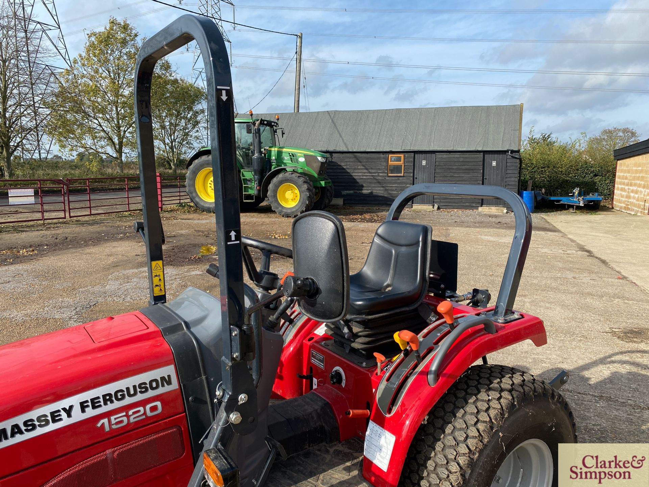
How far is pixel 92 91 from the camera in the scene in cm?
2523

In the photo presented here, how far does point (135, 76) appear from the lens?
177 centimetres

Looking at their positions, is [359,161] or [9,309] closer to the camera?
[9,309]

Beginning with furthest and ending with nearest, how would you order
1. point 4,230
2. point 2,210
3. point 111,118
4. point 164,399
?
point 111,118
point 2,210
point 4,230
point 164,399

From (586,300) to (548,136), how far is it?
26.9 m

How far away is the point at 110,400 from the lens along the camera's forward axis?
132 centimetres

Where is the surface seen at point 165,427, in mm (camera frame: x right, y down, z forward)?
(-494, 573, 1421)

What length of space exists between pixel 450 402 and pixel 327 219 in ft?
2.97

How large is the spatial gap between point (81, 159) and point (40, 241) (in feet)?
84.7

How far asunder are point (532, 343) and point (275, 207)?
9408 mm

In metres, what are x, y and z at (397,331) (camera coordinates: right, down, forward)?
(0.33, 0.40, 2.08)

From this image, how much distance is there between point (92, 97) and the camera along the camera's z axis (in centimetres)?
2548

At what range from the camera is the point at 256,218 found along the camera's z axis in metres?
12.5

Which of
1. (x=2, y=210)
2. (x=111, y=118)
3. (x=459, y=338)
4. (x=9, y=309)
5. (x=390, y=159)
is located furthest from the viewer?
(x=111, y=118)

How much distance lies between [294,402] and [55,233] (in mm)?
9511

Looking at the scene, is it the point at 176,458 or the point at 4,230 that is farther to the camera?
the point at 4,230

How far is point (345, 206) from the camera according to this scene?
17.8 metres

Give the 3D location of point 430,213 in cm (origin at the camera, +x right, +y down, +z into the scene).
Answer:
(358, -100, 1541)

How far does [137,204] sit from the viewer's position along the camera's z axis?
15.8 metres

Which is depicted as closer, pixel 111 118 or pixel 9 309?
pixel 9 309

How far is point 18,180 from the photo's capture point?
10.7 metres

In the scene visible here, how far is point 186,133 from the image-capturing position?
32.5 metres

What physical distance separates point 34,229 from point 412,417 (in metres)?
11.1
